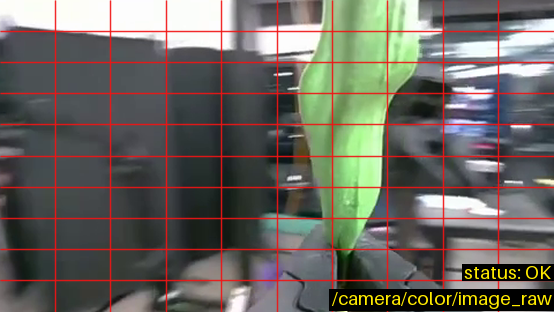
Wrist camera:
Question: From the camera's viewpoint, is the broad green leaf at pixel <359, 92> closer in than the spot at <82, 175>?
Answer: Yes

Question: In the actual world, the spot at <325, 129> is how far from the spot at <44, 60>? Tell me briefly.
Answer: They're about 251 cm apart.

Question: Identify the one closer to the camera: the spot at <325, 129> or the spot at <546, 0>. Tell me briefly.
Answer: the spot at <325, 129>

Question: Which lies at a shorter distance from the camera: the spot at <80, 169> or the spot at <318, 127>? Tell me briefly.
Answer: The spot at <318, 127> is nearer.

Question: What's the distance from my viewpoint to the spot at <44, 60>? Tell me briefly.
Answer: About 219 cm.

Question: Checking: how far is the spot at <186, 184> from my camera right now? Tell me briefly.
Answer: 297 cm.

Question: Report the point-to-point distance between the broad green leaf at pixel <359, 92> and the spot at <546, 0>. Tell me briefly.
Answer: roughly 395 cm

